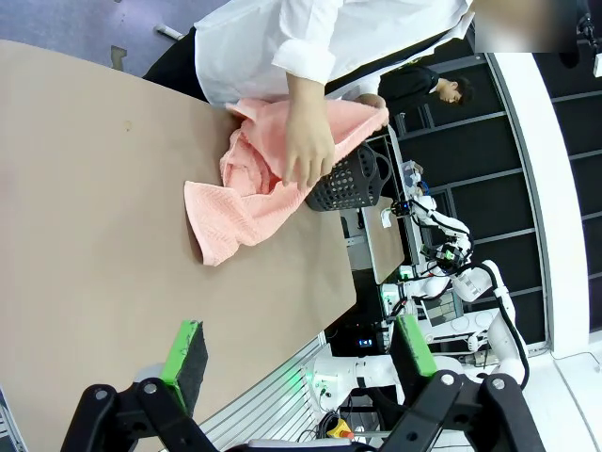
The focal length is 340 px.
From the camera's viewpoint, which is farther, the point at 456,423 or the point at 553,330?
the point at 553,330

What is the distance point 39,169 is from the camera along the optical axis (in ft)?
1.091

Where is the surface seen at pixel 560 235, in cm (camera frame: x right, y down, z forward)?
(348.2, 5.9, 363.8)

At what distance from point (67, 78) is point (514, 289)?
5112 millimetres

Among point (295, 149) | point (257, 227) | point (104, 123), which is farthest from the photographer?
point (257, 227)

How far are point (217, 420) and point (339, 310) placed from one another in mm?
551

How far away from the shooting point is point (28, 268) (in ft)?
0.997

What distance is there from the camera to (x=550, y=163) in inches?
141.61

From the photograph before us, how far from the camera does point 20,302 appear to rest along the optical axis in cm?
28.5

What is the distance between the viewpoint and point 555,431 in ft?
7.013

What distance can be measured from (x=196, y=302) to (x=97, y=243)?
20.6 centimetres

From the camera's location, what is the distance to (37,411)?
26.3 centimetres

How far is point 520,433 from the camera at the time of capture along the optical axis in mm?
74

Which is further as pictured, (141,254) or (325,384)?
(325,384)

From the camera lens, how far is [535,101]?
3565 millimetres

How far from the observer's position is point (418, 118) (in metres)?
4.387

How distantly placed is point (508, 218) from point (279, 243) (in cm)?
433.4

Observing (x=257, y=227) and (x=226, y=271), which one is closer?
(x=226, y=271)

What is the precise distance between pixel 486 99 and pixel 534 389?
149.20 inches

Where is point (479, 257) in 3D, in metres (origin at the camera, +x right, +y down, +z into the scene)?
(2.489, 0.362, 4.292)

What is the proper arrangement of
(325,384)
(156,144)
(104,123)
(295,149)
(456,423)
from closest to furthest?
(456,423), (104,123), (156,144), (295,149), (325,384)

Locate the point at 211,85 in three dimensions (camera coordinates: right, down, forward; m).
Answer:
(-0.203, -0.334, 0.714)

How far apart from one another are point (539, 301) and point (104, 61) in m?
5.394
